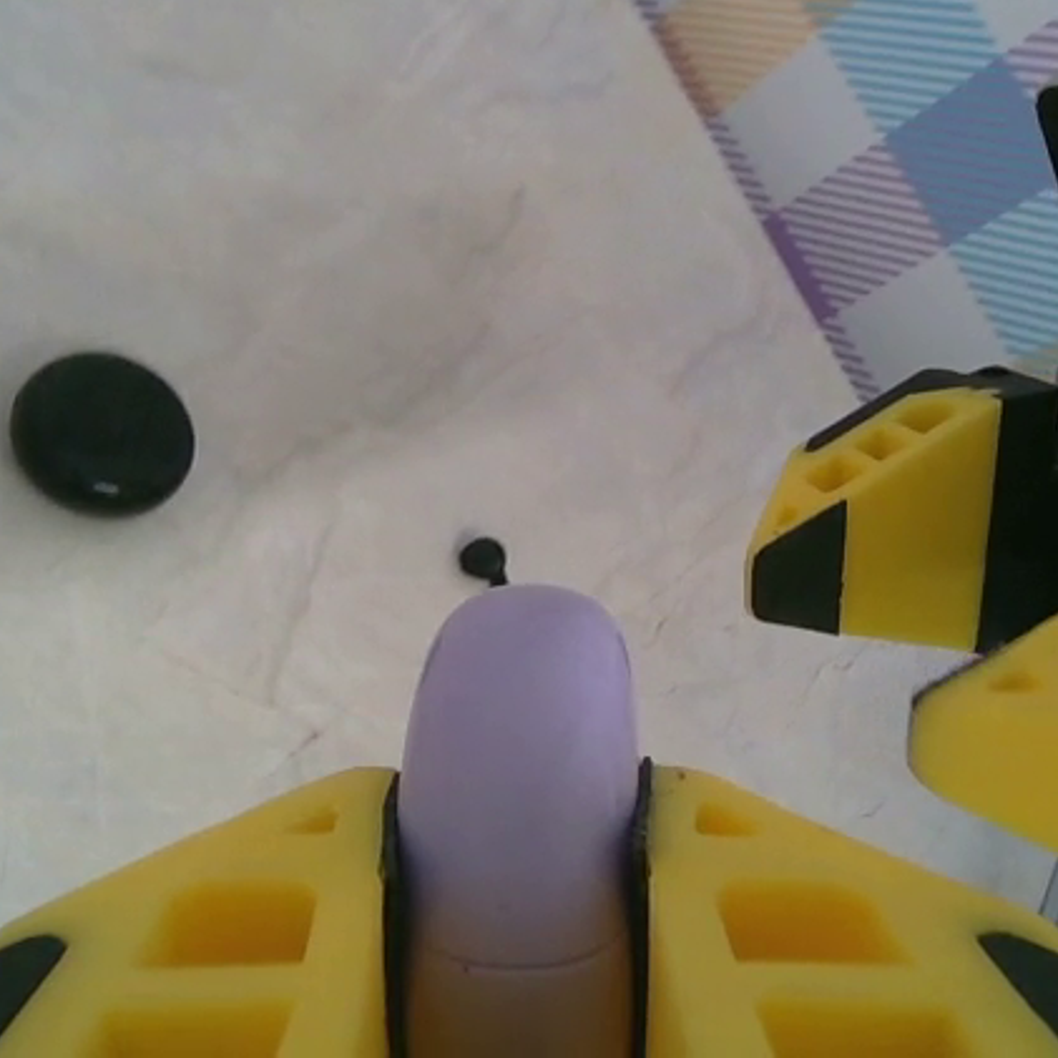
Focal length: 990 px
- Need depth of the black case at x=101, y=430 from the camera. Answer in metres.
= 0.267
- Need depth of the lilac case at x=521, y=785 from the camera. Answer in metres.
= 0.074
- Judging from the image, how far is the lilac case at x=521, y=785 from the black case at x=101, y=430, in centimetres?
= 22.6
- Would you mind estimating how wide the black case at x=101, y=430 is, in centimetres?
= 4.8
